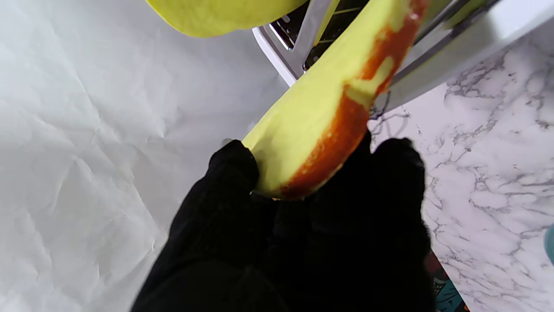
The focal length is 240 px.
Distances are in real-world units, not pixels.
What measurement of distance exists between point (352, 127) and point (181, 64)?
671mm

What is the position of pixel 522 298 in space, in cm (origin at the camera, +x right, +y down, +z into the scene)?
(42.3, 22.4, 38.9)

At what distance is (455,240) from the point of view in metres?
0.44

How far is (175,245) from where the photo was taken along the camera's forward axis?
0.08 meters

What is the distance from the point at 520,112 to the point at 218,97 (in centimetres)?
65.0

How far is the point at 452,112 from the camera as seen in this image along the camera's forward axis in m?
0.29

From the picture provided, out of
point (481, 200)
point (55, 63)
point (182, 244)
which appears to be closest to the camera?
point (182, 244)

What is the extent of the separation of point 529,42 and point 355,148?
0.23 metres

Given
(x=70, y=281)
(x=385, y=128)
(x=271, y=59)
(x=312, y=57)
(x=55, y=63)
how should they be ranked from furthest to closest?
(x=55, y=63)
(x=70, y=281)
(x=385, y=128)
(x=271, y=59)
(x=312, y=57)

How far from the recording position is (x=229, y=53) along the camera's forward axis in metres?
0.68

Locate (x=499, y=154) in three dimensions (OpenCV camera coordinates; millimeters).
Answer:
(266, -13, 272)

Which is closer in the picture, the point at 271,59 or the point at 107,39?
the point at 271,59

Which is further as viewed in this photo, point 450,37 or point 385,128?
point 385,128

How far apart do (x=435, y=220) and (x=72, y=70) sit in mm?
885

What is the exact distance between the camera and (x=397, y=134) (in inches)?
15.57

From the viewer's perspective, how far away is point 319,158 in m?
0.09

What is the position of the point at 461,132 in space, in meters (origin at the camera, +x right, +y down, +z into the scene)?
(0.239, -0.042, 0.295)

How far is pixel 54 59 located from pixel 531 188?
910 millimetres

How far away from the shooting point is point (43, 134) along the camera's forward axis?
1.933 ft

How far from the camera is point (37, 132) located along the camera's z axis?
585 mm

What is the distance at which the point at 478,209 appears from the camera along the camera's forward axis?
35.0 cm

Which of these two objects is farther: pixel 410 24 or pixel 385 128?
pixel 385 128

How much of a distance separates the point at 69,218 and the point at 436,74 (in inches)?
28.97
